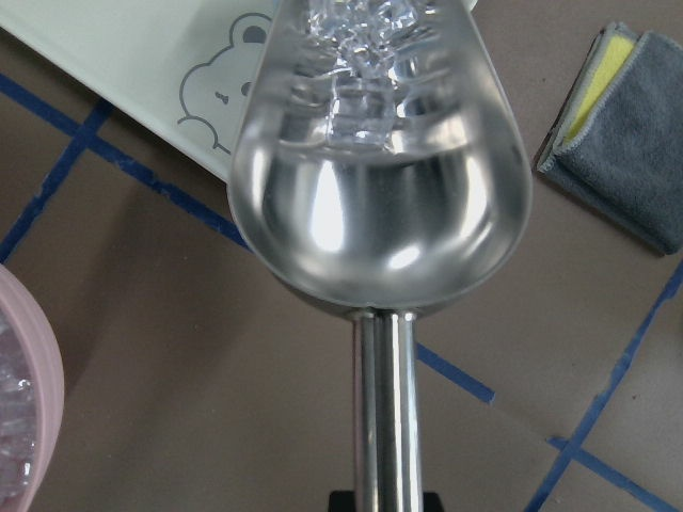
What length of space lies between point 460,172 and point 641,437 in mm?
324

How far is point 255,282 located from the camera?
1.071 ft

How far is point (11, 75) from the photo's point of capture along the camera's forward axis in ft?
0.997

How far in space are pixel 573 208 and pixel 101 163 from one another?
322 millimetres

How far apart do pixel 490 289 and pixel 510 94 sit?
138mm

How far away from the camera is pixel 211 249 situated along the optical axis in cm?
32.2

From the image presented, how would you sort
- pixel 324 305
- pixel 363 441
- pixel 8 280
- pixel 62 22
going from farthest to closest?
pixel 62 22, pixel 8 280, pixel 324 305, pixel 363 441

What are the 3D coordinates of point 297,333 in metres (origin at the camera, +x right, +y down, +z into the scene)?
(-0.031, 0.053, 0.330)

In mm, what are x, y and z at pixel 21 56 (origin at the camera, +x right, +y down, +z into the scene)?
(-199, -123, 304)

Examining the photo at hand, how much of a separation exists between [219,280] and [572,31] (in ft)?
0.993

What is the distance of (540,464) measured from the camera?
0.356 m

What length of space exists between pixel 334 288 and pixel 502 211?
0.057 m

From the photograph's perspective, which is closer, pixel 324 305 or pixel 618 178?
pixel 324 305

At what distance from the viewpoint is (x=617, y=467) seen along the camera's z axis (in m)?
0.363

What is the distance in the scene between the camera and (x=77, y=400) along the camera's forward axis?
31.4 cm

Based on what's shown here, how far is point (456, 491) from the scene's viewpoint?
1.142ft

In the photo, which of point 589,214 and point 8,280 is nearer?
point 8,280

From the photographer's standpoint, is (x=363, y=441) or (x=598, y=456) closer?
(x=363, y=441)

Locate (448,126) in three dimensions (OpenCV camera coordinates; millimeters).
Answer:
(35, -42, 164)

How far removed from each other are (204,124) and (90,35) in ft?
0.285

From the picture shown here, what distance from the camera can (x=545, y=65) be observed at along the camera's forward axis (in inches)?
13.74

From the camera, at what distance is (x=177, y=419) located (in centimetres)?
32.2

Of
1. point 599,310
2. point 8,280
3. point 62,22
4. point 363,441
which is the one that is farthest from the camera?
point 599,310
